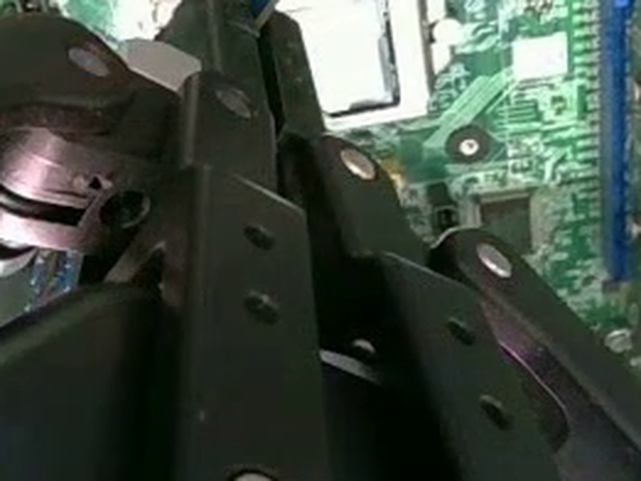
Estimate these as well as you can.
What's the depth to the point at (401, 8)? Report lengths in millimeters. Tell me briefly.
Depth: 241 millimetres.
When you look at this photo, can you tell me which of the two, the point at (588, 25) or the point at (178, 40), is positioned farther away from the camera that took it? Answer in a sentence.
The point at (588, 25) is deeper.
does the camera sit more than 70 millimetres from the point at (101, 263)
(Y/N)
Y
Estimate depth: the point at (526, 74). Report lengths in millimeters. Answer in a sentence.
It's roughly 261 millimetres from the lens.
